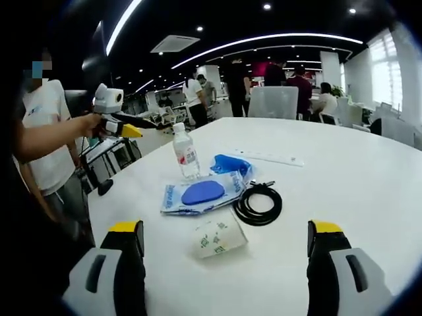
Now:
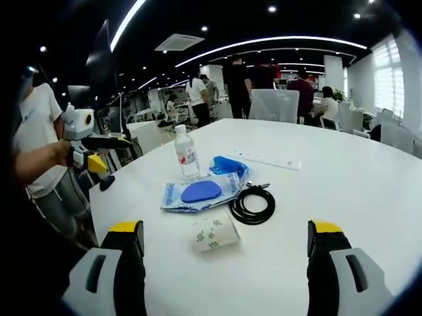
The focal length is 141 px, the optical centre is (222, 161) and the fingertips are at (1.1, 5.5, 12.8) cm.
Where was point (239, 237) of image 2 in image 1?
[246, 240]
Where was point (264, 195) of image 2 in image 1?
[270, 193]
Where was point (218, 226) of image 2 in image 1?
[223, 229]
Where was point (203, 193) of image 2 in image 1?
[205, 194]
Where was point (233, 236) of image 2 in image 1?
[240, 239]
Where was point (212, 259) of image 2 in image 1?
[217, 264]
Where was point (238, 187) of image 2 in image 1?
[242, 186]
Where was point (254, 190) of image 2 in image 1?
[259, 189]
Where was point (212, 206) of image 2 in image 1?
[215, 207]
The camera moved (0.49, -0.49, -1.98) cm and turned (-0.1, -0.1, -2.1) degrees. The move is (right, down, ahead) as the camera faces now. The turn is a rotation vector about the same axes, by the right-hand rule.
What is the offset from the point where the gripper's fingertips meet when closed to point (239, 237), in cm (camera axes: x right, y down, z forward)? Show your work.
Same point in image 1: (246, 240)
Lens distortion: too large to triangulate
Depth by eye ≈ 22.1 cm
Right of the camera ≈ 3.0 cm
Down from the camera ≈ 13.5 cm
Offset = (right, down, depth) - fingertips = (3.0, 13.5, 22.1) - (1.1, 5.5, 12.8) = (1.9, 8.0, 9.3) cm
Between the fingers? no
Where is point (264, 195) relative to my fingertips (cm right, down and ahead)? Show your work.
Same point in image 1: (270, 193)
Lens distortion: small
Without the rotation = (270, 193) rotated by (0.1, 0.1, 2.1) degrees = (269, 195)
Parallax in x = 269 - 264 = 5 px, too small to triangulate
Depth by eye ≈ 35.0 cm
Right of the camera ≈ 11.2 cm
Down from the camera ≈ 9.0 cm
Offset = (right, down, depth) - fingertips = (11.2, 9.0, 35.0) - (1.1, 5.5, 12.8) = (10.1, 3.5, 22.2) cm
Between the fingers? no
